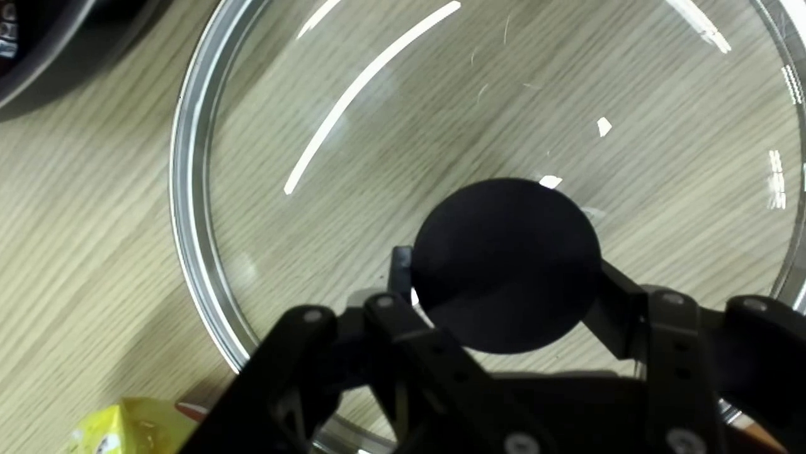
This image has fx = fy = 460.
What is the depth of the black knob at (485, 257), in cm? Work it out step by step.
Real size ≈ 5.7 cm
Opposite edges: (419, 231), (592, 301)
Size in pixels = √((592 − 419)² + (301 − 231)²) = 187 px
Distance = focal length × real size ÷ size in pixels = 460 × 5.7 ÷ 187 = 14.0 cm
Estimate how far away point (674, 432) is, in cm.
7.0
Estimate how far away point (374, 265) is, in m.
0.217
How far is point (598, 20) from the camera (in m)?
0.182
